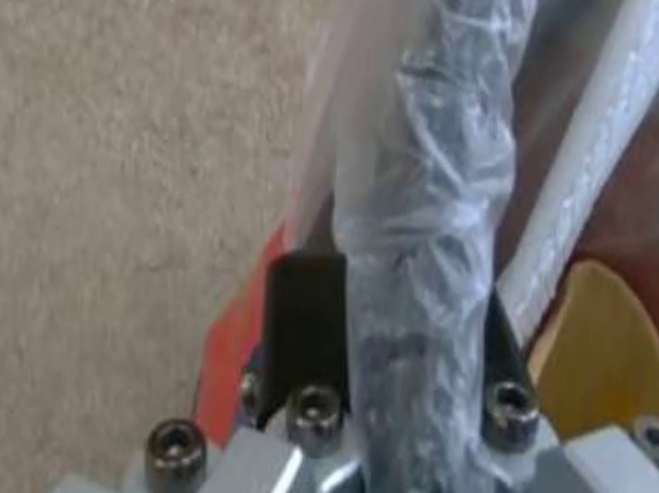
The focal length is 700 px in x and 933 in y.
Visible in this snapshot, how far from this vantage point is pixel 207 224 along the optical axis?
43.3 cm

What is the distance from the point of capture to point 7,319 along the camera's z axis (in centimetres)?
37.5

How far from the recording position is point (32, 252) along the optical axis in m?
0.390

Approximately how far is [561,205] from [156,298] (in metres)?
0.311

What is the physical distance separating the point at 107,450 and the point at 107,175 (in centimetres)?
12.5

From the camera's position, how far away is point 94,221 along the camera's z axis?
0.408 meters

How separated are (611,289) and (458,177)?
0.533 ft

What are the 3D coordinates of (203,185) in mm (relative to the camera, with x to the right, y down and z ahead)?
(-80, -29, 440)

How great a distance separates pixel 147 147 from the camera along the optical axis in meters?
0.433

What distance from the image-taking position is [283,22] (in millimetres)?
498

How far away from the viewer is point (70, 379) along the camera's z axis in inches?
14.89

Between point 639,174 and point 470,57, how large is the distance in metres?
0.146

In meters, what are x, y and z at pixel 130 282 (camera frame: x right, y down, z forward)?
(-0.117, 0.016, 0.405)

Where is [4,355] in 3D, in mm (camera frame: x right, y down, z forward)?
(-176, 44, 370)

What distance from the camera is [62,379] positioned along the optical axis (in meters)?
0.376

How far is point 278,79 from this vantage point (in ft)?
1.582

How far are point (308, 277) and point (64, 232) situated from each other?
324mm

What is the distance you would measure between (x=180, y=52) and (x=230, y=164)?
0.068m
